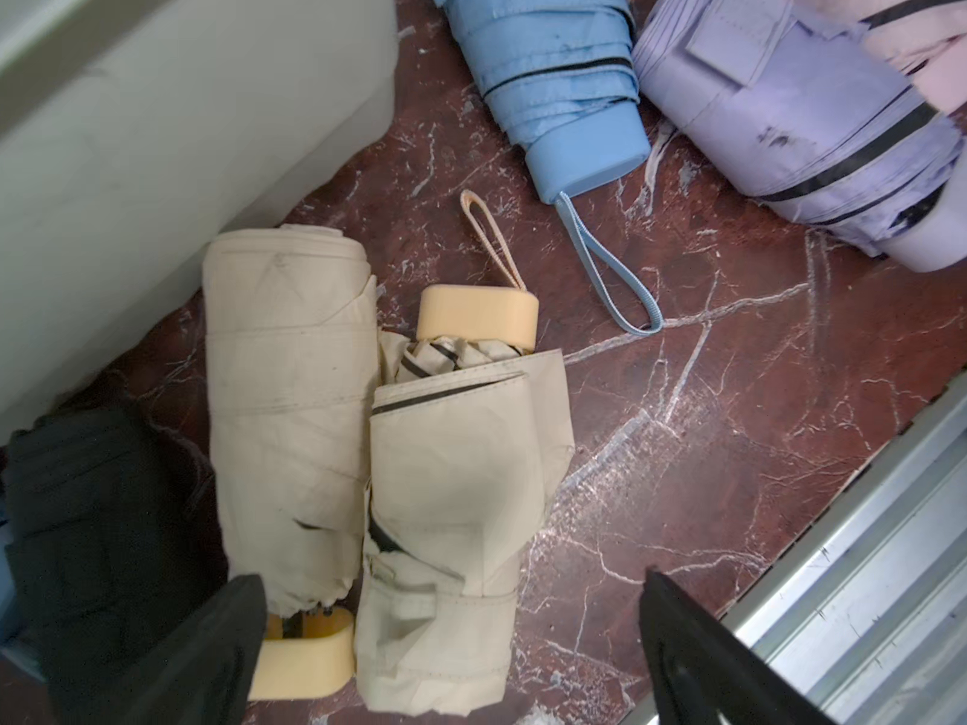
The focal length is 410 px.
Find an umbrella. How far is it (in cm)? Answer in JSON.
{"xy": [470, 403], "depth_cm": 15.3}
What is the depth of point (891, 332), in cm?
19.9
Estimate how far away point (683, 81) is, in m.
0.17
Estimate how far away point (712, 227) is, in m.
0.20
